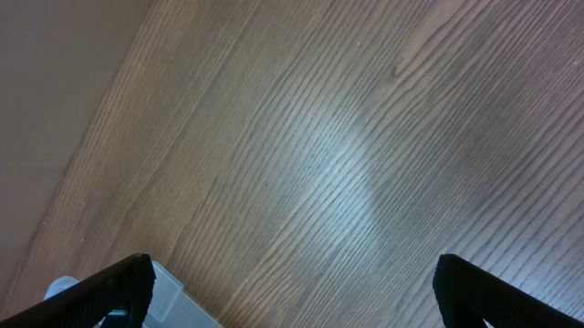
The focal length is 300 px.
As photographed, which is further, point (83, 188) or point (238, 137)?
point (83, 188)

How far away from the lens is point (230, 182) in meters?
0.415

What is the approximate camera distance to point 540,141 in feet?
0.983

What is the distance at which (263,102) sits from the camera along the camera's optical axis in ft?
1.306

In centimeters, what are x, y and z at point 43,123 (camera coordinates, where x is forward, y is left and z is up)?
(44.7, 37.5, 6.0)

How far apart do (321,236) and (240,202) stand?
4.74 inches

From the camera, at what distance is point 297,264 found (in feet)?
1.260

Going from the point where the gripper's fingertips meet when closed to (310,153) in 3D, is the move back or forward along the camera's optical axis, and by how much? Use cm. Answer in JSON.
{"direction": "forward", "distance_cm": 28.2}

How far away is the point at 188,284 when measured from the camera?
0.438 meters

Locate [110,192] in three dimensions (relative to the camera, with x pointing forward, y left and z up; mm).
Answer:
(487, 295, -50)

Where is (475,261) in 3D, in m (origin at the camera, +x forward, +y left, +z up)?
(0.319, -0.203, -0.107)

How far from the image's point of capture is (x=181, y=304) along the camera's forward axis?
43.7 cm

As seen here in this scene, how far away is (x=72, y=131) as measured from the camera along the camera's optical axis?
489mm

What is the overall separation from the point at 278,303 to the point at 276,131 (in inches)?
9.03

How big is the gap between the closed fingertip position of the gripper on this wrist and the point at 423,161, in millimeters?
287

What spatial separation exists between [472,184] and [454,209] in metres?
0.032

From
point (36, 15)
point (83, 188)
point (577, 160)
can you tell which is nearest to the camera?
point (577, 160)

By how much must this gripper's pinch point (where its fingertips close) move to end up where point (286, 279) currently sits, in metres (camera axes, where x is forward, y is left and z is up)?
(0.294, 0.004, -0.119)

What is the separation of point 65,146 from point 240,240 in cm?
34.9

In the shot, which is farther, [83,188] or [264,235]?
[83,188]

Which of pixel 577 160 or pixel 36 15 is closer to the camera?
pixel 577 160

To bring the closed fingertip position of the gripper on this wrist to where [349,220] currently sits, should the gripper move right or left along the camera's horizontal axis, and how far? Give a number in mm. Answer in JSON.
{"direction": "right", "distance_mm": 73}

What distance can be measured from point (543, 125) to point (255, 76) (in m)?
0.330

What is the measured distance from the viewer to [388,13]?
346 millimetres

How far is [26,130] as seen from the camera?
435 millimetres

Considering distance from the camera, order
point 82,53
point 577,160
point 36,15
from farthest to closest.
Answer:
point 82,53 → point 36,15 → point 577,160

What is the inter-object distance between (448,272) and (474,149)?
28.4 centimetres
